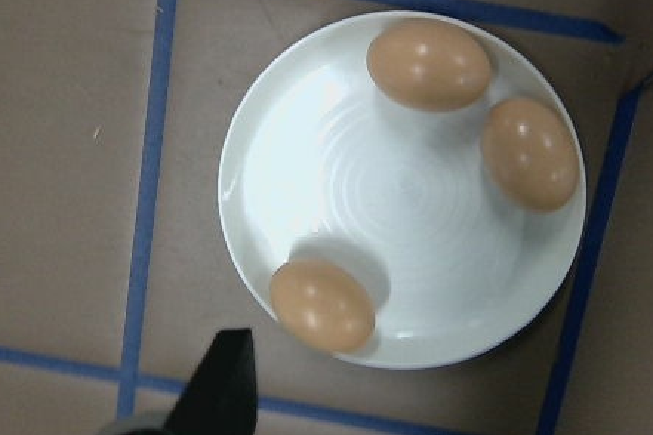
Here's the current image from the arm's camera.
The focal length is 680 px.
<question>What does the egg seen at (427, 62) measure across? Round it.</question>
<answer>About 6 cm.</answer>
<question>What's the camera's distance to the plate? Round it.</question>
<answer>35 cm.</answer>
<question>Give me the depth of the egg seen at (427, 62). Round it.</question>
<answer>31 cm.</answer>
